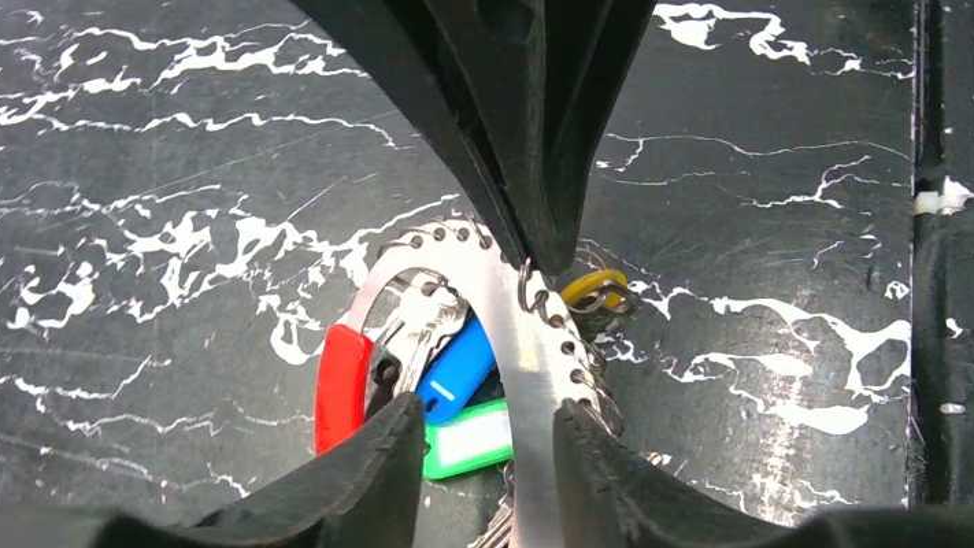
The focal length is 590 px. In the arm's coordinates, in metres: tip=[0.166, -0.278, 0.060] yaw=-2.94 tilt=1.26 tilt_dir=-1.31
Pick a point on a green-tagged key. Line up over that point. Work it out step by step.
Green-tagged key: pixel (469, 441)
Going straight down, the gripper lands at: (497, 417)
Error right in the image ≈ -0.014 m
Error up in the image ≈ -0.002 m
Image right, in the arm's axes = (cos(yaw), sin(yaw)) = (cos(-2.94), sin(-2.94)) = (-0.980, -0.200)
Image up, in the arm's axes = (-sin(yaw), cos(yaw)) = (0.200, -0.980)
Move = error right * image right + error up * image up = -0.014 * (-0.980, -0.200) + (-0.002) * (0.200, -0.980) = (0.013, 0.005) m
Target = tip + move = (0.166, -0.278) + (0.013, 0.005) = (0.179, -0.273) m
Length of the move = sqrt(0.013^2 + 0.005^2) = 0.014 m
Lined up before the move (within 0.02 m)? 0.014 < 0.02, so yes
